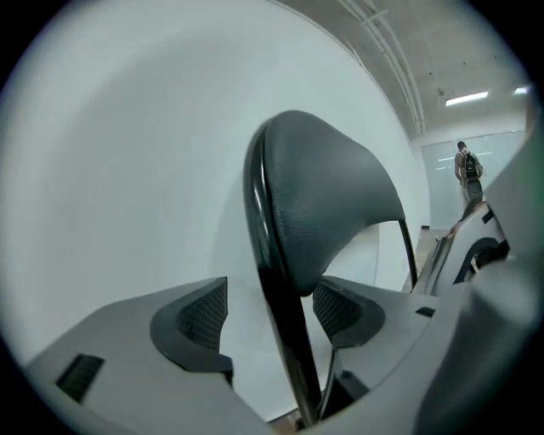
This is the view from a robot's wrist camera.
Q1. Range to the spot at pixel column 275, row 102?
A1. Around 0.191 meters.

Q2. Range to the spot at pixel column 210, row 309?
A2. Around 0.061 meters.

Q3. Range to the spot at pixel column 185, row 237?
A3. Around 0.135 meters.

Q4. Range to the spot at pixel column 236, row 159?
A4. Around 0.161 meters.

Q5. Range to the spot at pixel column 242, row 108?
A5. Around 0.164 meters.

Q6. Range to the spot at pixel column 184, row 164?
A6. Around 0.135 meters.

